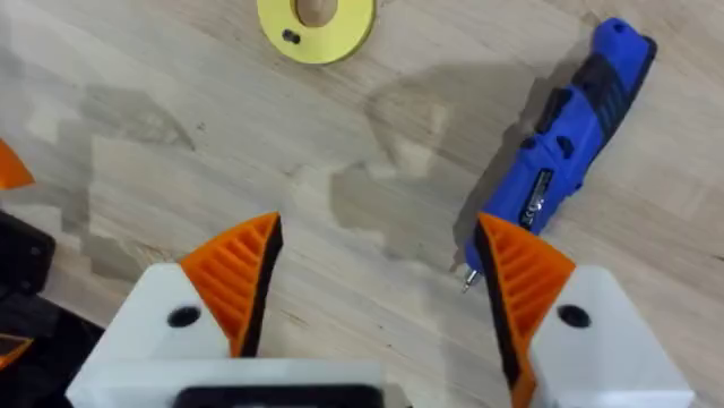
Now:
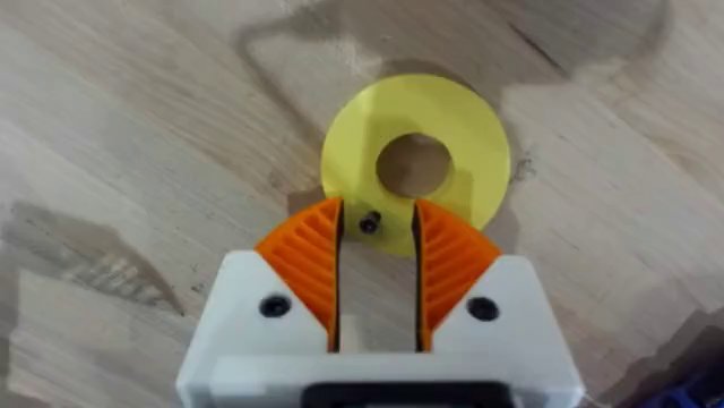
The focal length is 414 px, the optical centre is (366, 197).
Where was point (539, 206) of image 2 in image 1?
[409, 20]
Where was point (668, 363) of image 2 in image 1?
[535, 127]
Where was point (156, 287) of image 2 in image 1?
[174, 131]
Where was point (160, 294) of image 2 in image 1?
[177, 136]
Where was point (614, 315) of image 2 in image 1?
[484, 94]
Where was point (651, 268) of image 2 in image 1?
[498, 51]
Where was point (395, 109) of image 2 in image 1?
out of view
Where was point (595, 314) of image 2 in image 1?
[470, 96]
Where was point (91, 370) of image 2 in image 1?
[141, 205]
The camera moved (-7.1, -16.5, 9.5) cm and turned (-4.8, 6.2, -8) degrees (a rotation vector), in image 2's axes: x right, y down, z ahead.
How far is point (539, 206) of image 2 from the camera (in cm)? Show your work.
Match in image 1: (409, 20)
Lens distortion: small
With the camera's turn undone = (409, 20) rotated by (4.8, -6.2, 8) degrees = (392, -16)
Shift in y = -16 - 206 = -222 px
Pixels from centre = -16 - 197 = -213 px
Depth = (focal length * move down - pixels from centre * move ahead) / shift = (414 * (-16.5) - (-213) * 9.5) / (-222) = (-6831 - (-2023.5)) / (-222) = -4807.5 / (-222) = 21.7 cm
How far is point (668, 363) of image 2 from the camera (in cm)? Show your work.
Match in image 1: (535, 127)
Lens distortion: small
With the camera's turn undone = (535, 127) rotated by (4.8, -6.2, 8) degrees = (497, 115)
Shift in y = 115 - 363 = -248 px
Pixels from centre = 115 - 197 = -82 px
Depth = (focal length * move down - pixels from centre * move ahead) / shift = (414 * (-16.5) - (-82) * 9.5) / (-248) = (-6831 - (-779)) / (-248) = -6052 / (-248) = 24.4 cm
